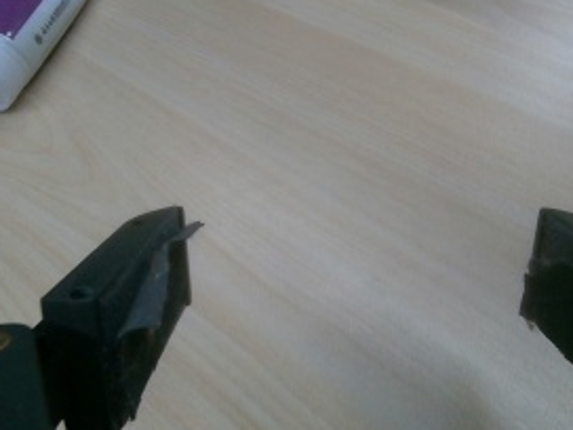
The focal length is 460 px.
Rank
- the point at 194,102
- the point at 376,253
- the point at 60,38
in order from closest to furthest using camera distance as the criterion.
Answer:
the point at 376,253, the point at 194,102, the point at 60,38

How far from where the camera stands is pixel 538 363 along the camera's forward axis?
0.129 m

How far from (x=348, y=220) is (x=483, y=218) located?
0.047 meters

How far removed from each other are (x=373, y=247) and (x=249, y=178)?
56mm

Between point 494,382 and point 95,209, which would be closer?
point 494,382

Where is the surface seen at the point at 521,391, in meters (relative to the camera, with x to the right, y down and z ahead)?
(0.066, 0.050, 0.126)

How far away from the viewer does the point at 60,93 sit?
0.223 meters

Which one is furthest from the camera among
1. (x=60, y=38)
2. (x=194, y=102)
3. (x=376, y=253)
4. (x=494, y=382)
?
(x=60, y=38)

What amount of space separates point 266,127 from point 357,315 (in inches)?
3.51

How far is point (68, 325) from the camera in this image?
6.6 cm

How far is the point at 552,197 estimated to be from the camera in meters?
0.157

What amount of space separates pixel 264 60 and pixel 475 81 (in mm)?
97

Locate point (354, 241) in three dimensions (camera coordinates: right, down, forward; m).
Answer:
(0.024, 0.009, 0.159)

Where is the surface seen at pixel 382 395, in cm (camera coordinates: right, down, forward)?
(2.8, 5.2, 13.1)

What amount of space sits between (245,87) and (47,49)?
10.3 centimetres

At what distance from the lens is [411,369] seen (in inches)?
5.26

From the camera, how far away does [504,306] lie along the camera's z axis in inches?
5.48

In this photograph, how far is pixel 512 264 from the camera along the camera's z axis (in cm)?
14.6

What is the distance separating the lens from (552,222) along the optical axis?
0.087 metres

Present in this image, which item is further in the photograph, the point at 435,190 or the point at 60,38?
the point at 60,38

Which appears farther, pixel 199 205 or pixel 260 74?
pixel 260 74

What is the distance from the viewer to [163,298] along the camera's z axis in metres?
0.087

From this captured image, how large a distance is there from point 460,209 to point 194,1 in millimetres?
185
